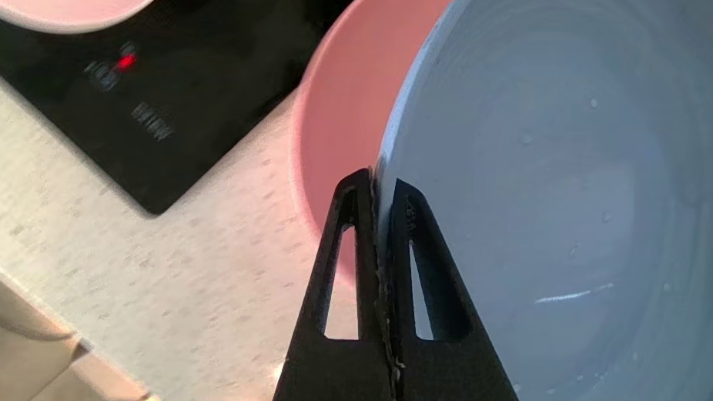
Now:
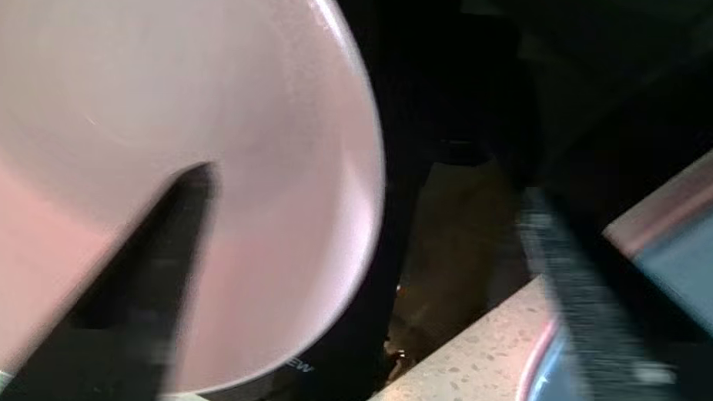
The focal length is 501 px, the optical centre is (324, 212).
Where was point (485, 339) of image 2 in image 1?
[271, 135]
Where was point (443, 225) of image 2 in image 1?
[244, 30]
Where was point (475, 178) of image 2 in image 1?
out of view
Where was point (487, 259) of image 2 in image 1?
[270, 60]
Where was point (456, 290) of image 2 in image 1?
[252, 85]
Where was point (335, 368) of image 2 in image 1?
[169, 154]
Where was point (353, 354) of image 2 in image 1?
[183, 140]
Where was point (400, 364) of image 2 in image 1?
[214, 154]
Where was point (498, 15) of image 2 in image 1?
out of view
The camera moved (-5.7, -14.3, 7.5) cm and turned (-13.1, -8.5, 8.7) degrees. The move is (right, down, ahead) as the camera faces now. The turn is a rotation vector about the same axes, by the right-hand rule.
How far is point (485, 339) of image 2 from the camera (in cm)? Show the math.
In image 1: (271, 135)
Lens distortion: small
Corrected for the turn = (271, 135) rotated by (13.1, 8.5, -8.7) degrees = (324, 16)
Shift in y = 16 - 339 = -323 px
Pixels from centre = 16 - 212 = -196 px
Depth = (focal length * move down - pixels from centre * move ahead) / shift = (501 * (-14.3) - (-196) * 7.5) / (-323) = (-7164.3 - (-1470)) / (-323) = -5694.3 / (-323) = 17.6 cm
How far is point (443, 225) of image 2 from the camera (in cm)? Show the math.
In image 1: (244, 30)
Lens distortion: small
Corrected for the turn = (244, 30) rotated by (13.1, 8.5, -8.7) degrees = (276, -98)
Shift in y = -98 - 225 = -323 px
Pixels from centre = -98 - 212 = -310 px
Depth = (focal length * move down - pixels from centre * move ahead) / shift = (501 * (-14.3) - (-310) * 7.5) / (-323) = (-7164.3 - (-2325)) / (-323) = -4839.3 / (-323) = 15.0 cm
